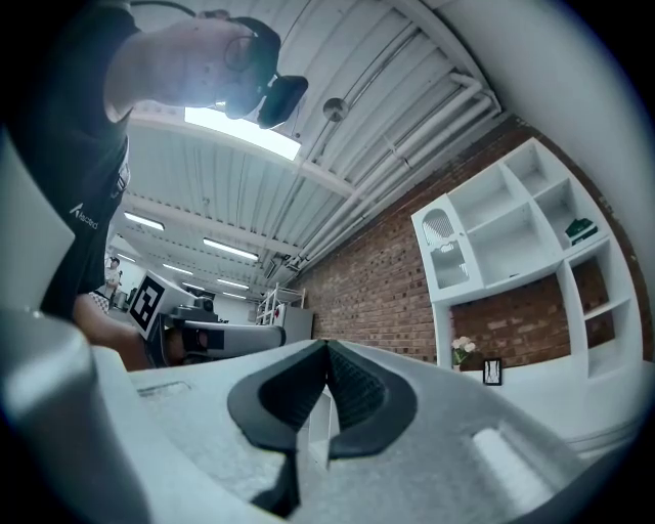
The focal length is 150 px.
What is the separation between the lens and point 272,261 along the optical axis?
4045 millimetres

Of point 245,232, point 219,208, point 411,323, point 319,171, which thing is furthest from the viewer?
point 245,232

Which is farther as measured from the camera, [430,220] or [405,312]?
[405,312]

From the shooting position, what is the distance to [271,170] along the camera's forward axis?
193.3 centimetres

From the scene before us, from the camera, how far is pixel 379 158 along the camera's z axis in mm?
1659

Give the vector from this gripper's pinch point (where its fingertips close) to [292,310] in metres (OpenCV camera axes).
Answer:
(-0.619, 0.753, 2.476)

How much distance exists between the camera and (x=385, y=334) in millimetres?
1400

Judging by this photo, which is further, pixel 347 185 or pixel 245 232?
pixel 245 232

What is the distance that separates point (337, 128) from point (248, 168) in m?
1.33

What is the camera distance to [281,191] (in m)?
2.27

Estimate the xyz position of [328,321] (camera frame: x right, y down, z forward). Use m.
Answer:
(-0.012, 0.920, 2.382)

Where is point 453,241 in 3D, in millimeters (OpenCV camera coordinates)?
(741, -134, 779)

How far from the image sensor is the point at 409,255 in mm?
1422

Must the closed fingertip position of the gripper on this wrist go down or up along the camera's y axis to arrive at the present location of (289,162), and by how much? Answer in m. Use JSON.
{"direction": "up", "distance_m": 1.243}

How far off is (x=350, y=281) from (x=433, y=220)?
138.7 centimetres

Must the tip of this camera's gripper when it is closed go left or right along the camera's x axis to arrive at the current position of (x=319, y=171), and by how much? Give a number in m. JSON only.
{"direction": "left", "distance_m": 0.107}

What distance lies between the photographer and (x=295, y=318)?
255.8cm

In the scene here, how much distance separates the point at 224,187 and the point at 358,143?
2.17 metres

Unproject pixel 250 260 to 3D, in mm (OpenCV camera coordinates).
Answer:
(-2420, -97, 4526)

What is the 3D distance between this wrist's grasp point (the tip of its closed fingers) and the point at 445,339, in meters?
1.05

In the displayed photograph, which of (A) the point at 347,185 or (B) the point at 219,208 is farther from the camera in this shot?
(B) the point at 219,208

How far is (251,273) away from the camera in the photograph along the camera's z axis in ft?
17.87

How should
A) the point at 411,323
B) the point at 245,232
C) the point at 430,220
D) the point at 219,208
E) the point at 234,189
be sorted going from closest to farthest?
the point at 430,220 < the point at 411,323 < the point at 234,189 < the point at 219,208 < the point at 245,232

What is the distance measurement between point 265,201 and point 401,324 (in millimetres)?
2641

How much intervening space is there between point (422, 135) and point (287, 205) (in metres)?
2.13

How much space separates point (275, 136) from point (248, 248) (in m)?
3.23

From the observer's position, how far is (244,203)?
8.180ft
